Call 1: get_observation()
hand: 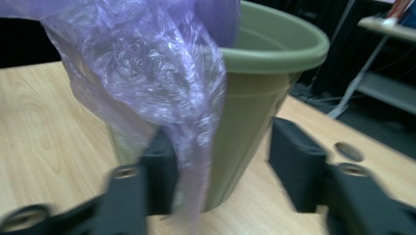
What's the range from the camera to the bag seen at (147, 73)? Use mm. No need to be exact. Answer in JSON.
{"value_mm": 82}

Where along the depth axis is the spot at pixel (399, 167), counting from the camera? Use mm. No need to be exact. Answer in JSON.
{"value_mm": 366}

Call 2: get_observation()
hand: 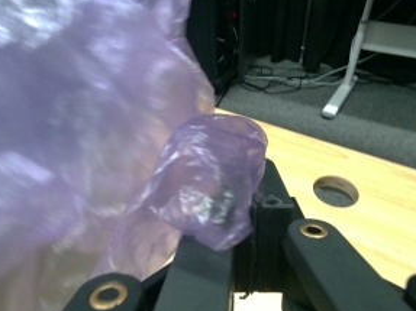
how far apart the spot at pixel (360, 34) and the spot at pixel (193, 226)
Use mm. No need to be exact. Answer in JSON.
{"value_mm": 1855}

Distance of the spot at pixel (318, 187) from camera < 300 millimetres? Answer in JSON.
{"value": false}

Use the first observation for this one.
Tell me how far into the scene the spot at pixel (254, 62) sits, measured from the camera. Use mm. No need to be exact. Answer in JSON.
{"value_mm": 110}

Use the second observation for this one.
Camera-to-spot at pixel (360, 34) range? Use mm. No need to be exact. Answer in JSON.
{"value_mm": 1615}

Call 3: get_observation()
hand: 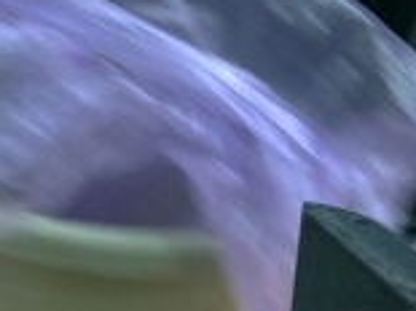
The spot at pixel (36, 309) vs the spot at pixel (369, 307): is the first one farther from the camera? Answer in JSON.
{"value": true}

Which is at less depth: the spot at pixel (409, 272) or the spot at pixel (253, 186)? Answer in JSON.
{"value": "spot at pixel (409, 272)"}

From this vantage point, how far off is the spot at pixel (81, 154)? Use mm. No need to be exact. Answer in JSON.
{"value_mm": 172}

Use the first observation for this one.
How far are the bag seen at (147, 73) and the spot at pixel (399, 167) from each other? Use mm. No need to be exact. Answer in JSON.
{"value_mm": 466}

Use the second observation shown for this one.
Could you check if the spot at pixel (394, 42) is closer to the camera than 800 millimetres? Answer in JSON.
{"value": false}

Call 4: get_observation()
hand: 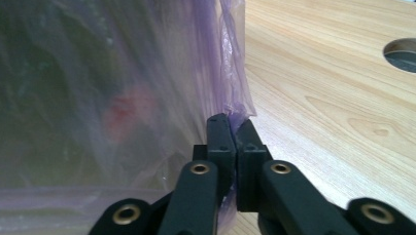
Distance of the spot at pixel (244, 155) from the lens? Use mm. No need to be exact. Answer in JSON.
{"value_mm": 77}

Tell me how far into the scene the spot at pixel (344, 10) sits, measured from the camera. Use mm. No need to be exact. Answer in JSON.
{"value_mm": 265}

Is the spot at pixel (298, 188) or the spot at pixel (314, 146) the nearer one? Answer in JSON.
{"value": "spot at pixel (298, 188)"}

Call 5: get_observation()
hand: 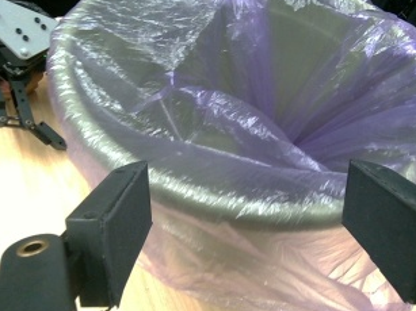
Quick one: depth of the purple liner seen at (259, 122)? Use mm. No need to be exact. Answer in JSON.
{"value_mm": 152}

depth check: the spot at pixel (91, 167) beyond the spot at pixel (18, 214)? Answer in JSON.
{"value": false}

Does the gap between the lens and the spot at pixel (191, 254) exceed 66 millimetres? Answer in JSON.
{"value": true}

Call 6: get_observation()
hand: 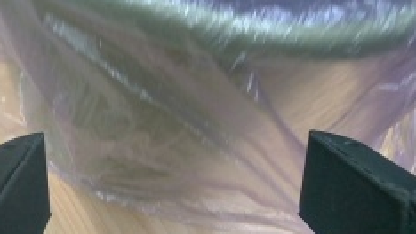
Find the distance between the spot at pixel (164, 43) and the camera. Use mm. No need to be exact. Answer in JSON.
{"value_mm": 101}

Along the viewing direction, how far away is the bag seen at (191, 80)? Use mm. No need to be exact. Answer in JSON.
{"value_mm": 111}

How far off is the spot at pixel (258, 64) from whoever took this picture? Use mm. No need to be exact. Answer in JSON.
{"value_mm": 110}

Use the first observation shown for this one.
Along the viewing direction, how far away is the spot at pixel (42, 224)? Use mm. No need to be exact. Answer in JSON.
{"value_mm": 50}

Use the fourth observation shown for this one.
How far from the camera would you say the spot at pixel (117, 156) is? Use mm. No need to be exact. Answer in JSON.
{"value_mm": 199}

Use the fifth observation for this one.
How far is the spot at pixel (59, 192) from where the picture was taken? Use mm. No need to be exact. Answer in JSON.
{"value_mm": 320}

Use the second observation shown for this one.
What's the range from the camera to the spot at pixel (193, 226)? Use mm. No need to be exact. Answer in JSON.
{"value_mm": 72}

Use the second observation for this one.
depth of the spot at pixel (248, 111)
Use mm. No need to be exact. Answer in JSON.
{"value_mm": 1691}

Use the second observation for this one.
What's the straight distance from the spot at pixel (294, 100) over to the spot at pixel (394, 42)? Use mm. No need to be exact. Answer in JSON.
{"value_mm": 577}

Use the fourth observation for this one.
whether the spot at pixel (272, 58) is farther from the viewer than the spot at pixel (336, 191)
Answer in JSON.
{"value": true}

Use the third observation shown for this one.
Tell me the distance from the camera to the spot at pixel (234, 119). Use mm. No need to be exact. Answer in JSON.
{"value_mm": 173}

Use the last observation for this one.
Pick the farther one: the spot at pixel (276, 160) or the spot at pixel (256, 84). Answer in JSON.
{"value": "spot at pixel (276, 160)"}

